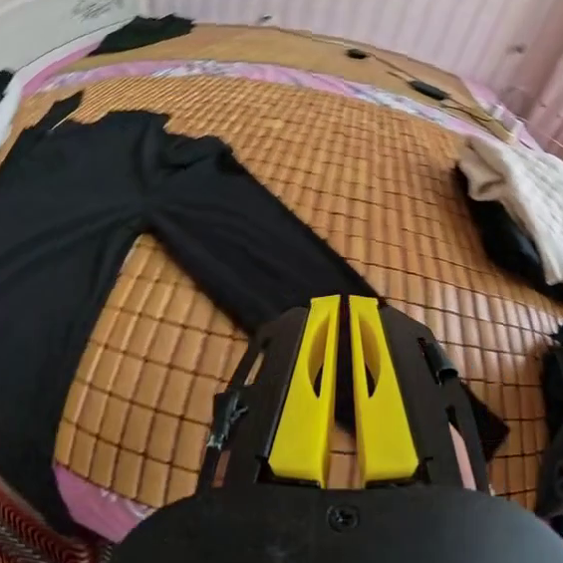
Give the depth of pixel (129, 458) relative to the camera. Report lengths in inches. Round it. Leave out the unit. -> 8
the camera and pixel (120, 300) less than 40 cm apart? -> Yes
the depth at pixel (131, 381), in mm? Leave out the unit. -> 229
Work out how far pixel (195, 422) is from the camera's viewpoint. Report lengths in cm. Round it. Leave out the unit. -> 21
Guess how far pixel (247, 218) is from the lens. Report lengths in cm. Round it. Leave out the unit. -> 34
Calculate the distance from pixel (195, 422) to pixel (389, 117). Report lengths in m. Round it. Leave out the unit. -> 0.72
